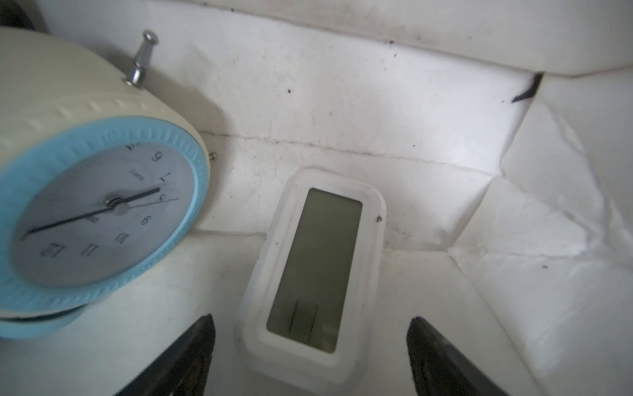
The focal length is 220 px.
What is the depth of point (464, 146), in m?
0.132
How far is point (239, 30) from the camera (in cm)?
10.0
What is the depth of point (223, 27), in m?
0.099
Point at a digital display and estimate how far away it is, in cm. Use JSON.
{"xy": [315, 267], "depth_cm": 9.8}
